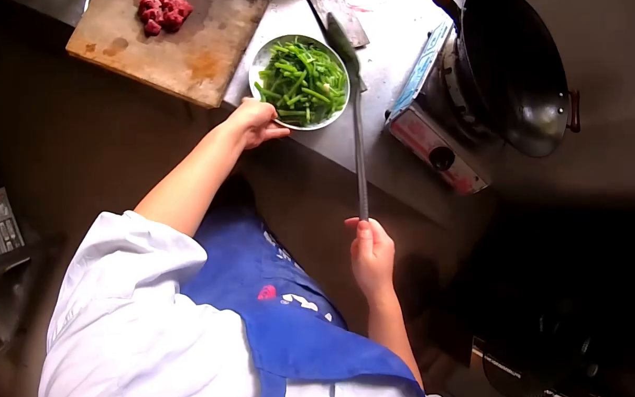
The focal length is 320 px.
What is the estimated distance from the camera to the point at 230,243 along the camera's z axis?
550 millimetres

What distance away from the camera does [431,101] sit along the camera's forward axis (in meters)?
0.585

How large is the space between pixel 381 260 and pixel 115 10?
2.186 feet

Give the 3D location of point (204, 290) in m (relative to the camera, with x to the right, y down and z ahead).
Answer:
(-0.154, 0.131, 0.415)

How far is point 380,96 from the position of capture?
0.660 m

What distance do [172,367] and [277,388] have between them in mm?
75

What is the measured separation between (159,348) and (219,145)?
299mm

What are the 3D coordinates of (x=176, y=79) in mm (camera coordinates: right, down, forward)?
(-250, -213, 507)

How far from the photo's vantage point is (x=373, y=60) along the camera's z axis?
0.651 m

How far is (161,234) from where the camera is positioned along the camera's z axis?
0.313 m

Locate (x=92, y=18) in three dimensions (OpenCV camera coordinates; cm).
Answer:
(-43.5, -35.4, 44.2)

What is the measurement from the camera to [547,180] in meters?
1.770

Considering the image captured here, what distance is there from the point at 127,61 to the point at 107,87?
131.0cm

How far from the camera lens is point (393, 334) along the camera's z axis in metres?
0.438

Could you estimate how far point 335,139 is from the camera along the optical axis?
0.623 meters

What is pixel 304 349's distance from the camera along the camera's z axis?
25.1 cm
